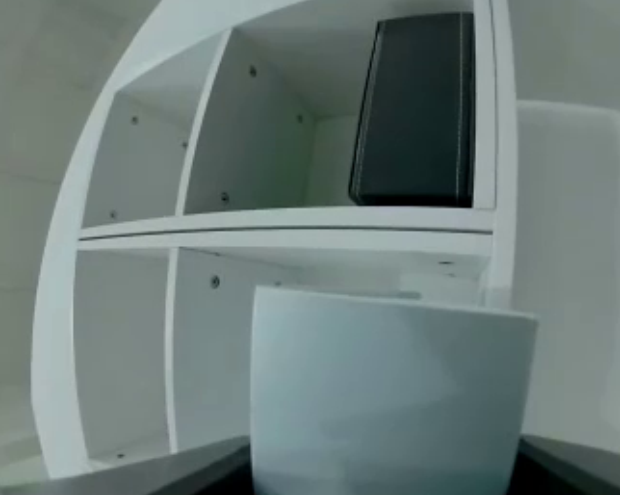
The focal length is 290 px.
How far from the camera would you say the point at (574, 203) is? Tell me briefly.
About 32.1 cm.
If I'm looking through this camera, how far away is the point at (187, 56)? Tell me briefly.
About 42.0 cm from the camera.
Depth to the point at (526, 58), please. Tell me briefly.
Roughly 29.8 cm from the viewpoint.
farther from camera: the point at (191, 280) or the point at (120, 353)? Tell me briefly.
The more distant is the point at (120, 353).
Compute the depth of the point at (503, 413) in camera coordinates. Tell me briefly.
Approximately 4.7 cm.
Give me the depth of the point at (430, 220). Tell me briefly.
Depth: 19.3 cm.
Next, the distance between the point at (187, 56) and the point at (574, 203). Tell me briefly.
approx 61.6 cm
